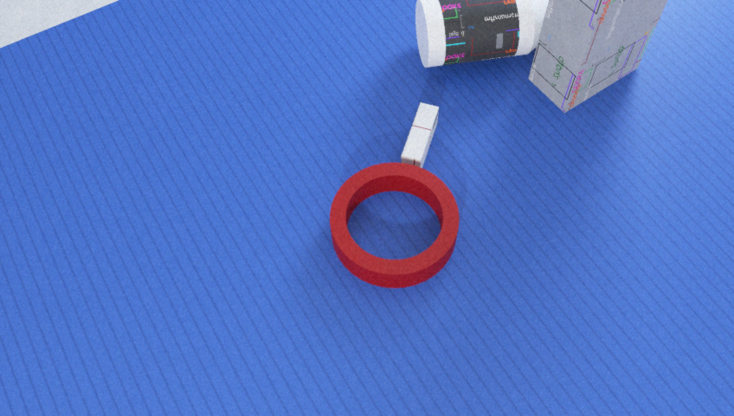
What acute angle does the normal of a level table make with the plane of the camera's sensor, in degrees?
59
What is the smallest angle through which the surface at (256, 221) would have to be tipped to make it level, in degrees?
0
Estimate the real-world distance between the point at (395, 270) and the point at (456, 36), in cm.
22
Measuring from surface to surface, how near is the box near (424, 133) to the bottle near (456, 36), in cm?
4
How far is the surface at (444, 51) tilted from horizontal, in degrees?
79
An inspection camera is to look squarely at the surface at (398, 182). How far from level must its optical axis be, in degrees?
0
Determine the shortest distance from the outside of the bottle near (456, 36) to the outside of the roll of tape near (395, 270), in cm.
11
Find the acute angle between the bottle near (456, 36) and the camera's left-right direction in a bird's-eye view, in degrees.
9
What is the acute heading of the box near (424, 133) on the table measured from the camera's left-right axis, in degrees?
72
